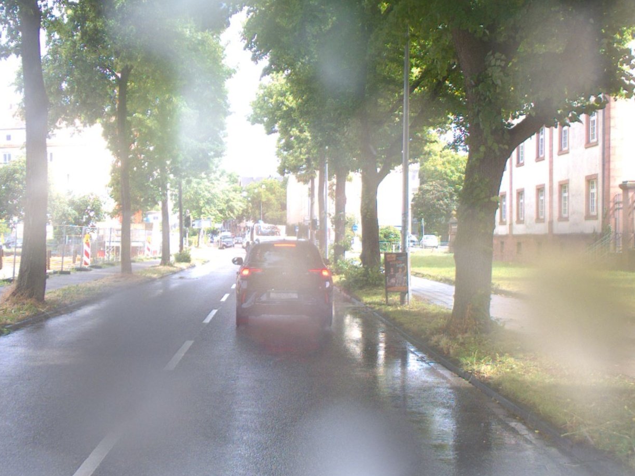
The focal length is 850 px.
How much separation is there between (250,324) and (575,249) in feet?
98.5

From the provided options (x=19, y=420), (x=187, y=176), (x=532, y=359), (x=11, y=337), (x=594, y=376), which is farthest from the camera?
(x=187, y=176)

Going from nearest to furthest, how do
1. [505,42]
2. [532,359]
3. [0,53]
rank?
[532,359], [505,42], [0,53]

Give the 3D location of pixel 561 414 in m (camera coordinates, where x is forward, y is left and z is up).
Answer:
(7.23, -2.06, -1.42)

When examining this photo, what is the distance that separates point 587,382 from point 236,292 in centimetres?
701

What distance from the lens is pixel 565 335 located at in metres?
14.0

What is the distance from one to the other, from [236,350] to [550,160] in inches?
1475

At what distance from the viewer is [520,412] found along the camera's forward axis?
25.5 feet

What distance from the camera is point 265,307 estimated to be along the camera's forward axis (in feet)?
47.8

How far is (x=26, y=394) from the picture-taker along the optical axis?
8.87m

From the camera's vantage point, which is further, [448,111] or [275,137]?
[275,137]

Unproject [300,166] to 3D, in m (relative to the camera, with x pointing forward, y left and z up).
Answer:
(60.23, 1.23, 4.88)

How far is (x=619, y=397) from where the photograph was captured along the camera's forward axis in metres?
8.61

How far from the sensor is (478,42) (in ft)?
39.2

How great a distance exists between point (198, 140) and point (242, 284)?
33.7m

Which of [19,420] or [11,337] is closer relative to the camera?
[19,420]

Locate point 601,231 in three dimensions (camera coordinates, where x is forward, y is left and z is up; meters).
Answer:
(39.61, -13.08, 0.27)

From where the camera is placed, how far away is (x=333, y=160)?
1443 inches

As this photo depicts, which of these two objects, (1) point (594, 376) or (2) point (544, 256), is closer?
(1) point (594, 376)

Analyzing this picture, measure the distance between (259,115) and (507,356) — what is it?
1517 inches

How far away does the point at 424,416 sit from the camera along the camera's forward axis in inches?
301

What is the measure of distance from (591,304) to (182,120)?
26625 mm

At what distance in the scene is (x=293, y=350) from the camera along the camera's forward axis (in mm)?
12471
